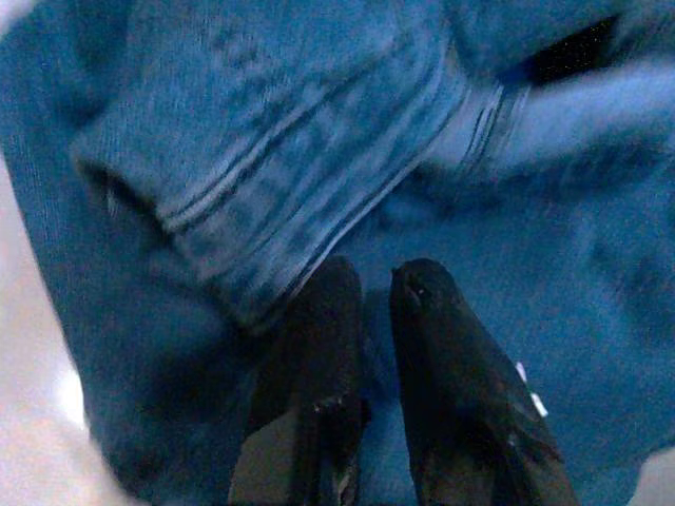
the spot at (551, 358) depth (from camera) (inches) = 4
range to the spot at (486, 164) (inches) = 4
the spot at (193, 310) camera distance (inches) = 4
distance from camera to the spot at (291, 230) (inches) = 4
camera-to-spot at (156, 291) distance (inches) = 4
